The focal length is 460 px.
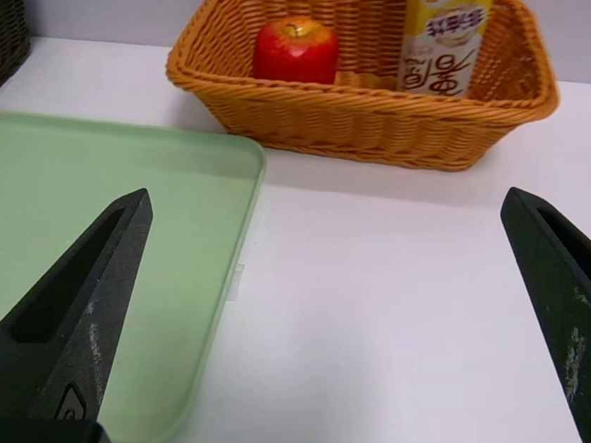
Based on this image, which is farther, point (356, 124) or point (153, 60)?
point (153, 60)

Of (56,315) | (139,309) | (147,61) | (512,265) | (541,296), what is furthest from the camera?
(147,61)

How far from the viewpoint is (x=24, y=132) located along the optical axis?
44.8cm

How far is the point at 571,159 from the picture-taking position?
43.6 cm

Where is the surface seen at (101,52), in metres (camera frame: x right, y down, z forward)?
(-0.234, -0.203, 0.550)

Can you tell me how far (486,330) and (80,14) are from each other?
0.549m

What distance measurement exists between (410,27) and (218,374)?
0.979ft

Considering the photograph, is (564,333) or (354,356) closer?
(564,333)

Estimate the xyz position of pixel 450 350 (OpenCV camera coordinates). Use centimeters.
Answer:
(10.1, 8.4, 30.1)

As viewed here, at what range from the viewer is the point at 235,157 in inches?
16.79

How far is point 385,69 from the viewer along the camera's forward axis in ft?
1.585

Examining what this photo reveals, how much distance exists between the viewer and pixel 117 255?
0.100m

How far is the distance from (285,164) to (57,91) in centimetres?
27.5

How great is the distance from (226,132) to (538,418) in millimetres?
345

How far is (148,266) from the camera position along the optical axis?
0.343 metres

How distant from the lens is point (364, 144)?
401mm

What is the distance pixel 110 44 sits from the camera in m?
0.562

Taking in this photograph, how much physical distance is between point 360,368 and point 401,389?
1.09 inches

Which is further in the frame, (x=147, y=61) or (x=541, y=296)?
(x=147, y=61)

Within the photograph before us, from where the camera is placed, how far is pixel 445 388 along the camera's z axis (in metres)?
0.284

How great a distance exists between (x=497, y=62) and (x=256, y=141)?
233mm

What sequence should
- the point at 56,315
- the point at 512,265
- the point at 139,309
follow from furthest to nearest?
the point at 512,265 → the point at 139,309 → the point at 56,315

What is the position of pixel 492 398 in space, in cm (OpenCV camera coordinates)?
(12.0, 10.7, 28.0)
